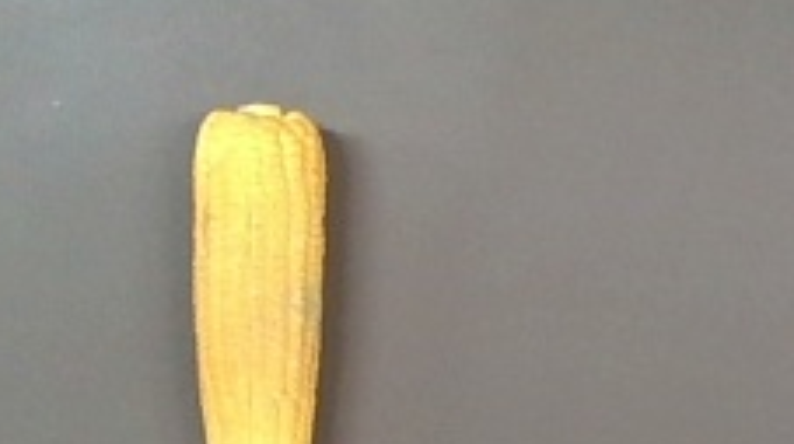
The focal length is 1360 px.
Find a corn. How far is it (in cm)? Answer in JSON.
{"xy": [260, 155], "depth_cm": 52.0}
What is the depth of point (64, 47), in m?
0.55
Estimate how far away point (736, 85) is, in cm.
55.6
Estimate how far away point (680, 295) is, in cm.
56.7
